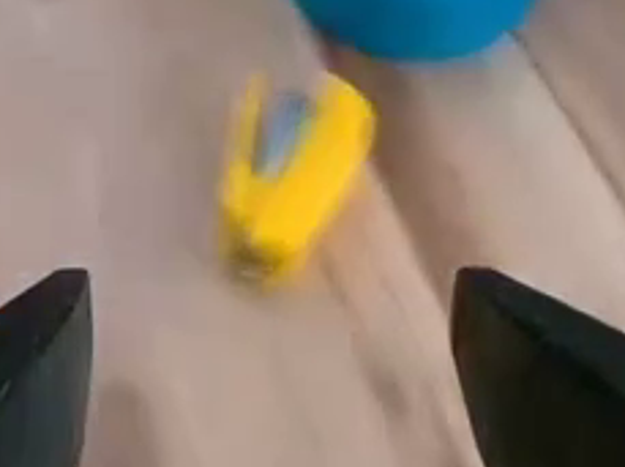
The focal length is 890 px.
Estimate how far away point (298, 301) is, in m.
0.17
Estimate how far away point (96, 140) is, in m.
0.18
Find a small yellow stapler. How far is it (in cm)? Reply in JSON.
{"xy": [293, 170], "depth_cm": 16.1}
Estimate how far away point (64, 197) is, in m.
0.18
